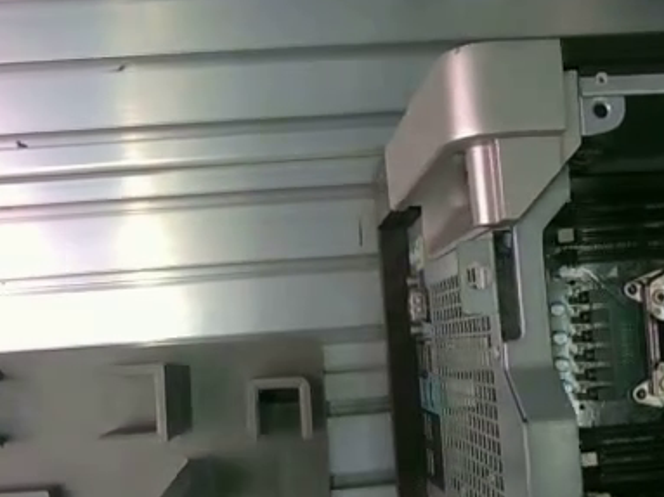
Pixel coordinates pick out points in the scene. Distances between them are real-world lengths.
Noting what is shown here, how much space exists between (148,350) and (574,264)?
23.3cm

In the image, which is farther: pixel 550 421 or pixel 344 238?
pixel 344 238

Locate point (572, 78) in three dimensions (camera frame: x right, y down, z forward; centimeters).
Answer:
(7.6, -5.3, 22.5)

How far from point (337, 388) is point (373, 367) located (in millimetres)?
23

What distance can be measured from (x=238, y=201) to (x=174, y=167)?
0.131 ft

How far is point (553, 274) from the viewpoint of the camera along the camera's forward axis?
368 mm

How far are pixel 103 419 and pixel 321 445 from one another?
4.60 inches

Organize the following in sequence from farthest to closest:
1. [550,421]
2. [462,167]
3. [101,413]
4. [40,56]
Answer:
[40,56]
[101,413]
[462,167]
[550,421]

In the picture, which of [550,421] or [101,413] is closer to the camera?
[550,421]

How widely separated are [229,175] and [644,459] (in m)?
0.271

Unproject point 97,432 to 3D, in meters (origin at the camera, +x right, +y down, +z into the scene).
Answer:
(-0.124, 0.097, 0.351)

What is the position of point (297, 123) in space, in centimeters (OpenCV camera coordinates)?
(-2.0, -6.9, 39.0)

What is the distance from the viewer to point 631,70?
22.6 centimetres

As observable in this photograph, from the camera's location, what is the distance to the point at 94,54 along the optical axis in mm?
387

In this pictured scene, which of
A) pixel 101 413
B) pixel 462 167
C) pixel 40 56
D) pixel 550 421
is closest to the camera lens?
pixel 550 421

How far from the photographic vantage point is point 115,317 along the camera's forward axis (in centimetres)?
36.5

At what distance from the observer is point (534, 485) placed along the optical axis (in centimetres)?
20.3

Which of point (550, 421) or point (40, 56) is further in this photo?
point (40, 56)

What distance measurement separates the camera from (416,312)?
0.347 metres

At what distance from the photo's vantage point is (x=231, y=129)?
1.269 ft

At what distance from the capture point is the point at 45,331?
0.361 m

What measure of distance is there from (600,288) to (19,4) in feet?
1.161

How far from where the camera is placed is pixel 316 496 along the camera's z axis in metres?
0.356
